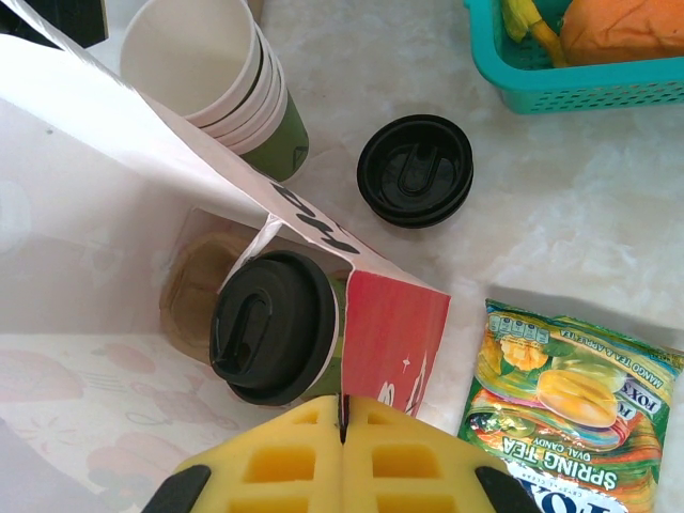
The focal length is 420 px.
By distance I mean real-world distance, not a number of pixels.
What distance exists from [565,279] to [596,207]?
0.062 m

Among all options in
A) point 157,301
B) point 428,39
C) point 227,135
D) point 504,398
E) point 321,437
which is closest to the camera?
point 321,437

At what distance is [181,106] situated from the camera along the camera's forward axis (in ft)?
0.930

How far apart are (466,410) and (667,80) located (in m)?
0.243

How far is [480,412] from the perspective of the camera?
0.988ft

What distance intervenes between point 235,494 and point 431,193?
30.2cm

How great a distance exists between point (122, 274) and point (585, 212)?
347 millimetres

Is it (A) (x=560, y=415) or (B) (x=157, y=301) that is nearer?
(A) (x=560, y=415)

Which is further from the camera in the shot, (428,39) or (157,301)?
(428,39)

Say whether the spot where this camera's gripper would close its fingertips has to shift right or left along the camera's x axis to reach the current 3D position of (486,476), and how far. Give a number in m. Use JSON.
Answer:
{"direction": "right", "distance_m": 0.020}

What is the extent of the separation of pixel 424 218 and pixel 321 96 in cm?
16.1

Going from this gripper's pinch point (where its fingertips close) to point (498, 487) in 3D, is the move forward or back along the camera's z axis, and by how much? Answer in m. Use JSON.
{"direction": "back", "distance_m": 0.036}

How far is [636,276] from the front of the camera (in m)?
0.313

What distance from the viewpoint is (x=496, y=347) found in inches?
11.94

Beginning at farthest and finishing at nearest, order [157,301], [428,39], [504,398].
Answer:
[428,39], [157,301], [504,398]

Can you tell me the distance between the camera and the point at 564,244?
327mm

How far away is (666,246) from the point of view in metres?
0.311

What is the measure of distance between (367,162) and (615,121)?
0.200m

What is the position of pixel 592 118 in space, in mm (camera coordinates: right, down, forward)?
(202, -115, 336)

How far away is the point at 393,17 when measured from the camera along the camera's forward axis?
387 mm

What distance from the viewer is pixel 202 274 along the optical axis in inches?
13.50

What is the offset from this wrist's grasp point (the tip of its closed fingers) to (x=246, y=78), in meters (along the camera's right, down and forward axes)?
(-0.054, -0.137, 0.139)

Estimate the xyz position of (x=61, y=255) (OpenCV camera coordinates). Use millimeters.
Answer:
(-158, -3, 234)

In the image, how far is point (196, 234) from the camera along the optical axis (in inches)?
13.53

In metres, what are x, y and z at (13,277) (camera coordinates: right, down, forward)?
(-0.167, 0.008, 0.211)

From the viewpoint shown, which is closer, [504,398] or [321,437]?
[321,437]

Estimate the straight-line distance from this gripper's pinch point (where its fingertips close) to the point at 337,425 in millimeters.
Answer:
18
